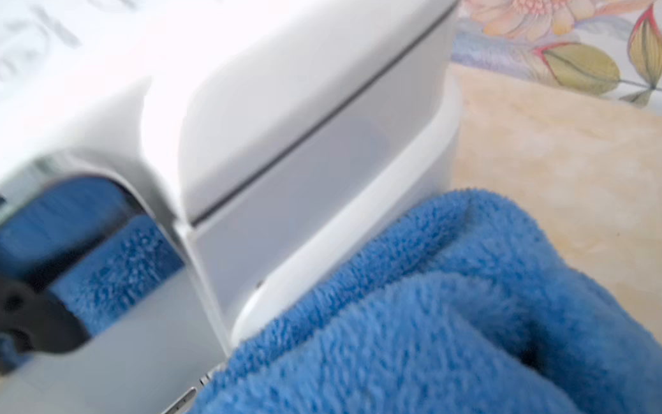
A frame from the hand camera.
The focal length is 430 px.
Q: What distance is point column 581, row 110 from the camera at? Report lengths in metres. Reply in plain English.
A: The estimated depth of point column 581, row 110 from the camera is 0.403 m.
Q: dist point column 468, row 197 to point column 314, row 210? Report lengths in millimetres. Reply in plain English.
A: A straight line from point column 468, row 197 to point column 314, row 210 would be 31 mm long.
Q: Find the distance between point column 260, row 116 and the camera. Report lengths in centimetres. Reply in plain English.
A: The distance from the camera to point column 260, row 116 is 7.5 cm.
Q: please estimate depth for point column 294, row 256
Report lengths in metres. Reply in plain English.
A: The estimated depth of point column 294, row 256 from the camera is 0.096 m.
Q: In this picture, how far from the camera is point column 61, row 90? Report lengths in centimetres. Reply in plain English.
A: Relative to the camera, point column 61, row 90 sits at a depth of 6.7 cm.
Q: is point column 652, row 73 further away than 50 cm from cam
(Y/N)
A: N.
